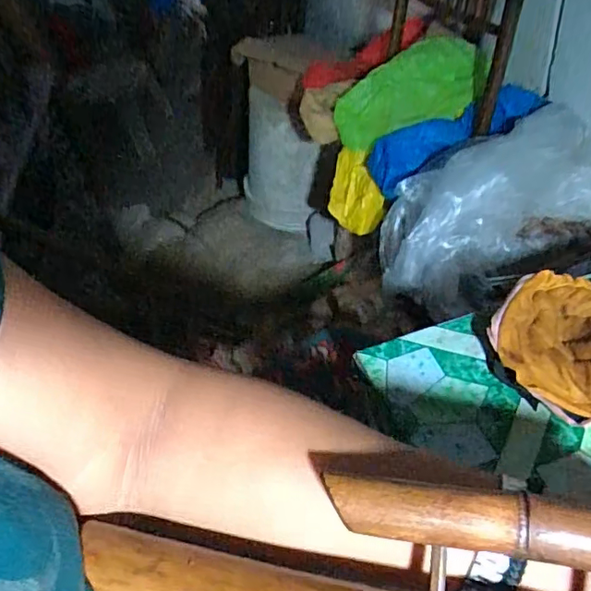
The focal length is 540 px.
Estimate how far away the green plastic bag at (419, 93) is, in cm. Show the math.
Opposite edges: (336, 130), (483, 57)
Physical size ≈ 26.0 cm
Apparent size = √((483 - 336)² + (130 - 57)²) = 164 px
Distance from the camera = focal length · physical size / apparent size = 540 · 26.0 / 164 = 85.6 cm
